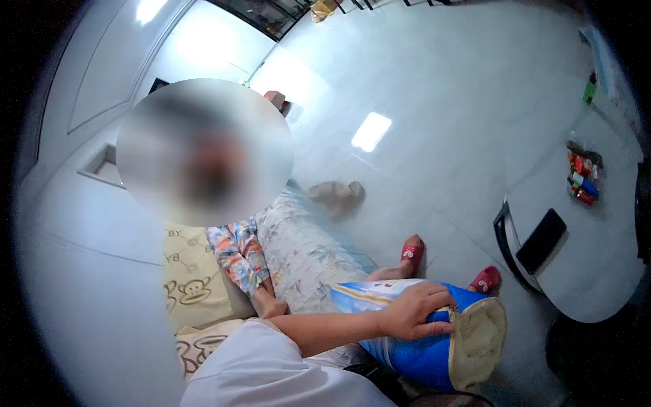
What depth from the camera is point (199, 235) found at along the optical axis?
1.244m

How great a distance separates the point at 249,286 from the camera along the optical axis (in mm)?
831

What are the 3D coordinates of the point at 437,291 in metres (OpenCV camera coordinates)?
(0.148, 0.117, 0.260)

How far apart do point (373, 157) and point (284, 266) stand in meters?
0.829

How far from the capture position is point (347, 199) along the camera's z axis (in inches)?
47.51

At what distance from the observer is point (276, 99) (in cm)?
198.2

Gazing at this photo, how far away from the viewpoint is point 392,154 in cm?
117.2

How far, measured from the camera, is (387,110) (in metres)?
1.352

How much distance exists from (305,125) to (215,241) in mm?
1379

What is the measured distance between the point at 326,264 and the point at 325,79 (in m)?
2.120

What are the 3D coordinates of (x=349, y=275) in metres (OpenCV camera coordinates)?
(0.053, 0.237, 0.736)

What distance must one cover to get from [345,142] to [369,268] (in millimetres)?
1023

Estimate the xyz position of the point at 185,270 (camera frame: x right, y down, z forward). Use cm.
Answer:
(-93.8, 37.5, 101.6)

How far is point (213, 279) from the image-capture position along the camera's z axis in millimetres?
1045

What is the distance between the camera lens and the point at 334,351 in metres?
0.463

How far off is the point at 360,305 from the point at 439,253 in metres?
0.627

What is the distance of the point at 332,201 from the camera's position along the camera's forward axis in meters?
1.243
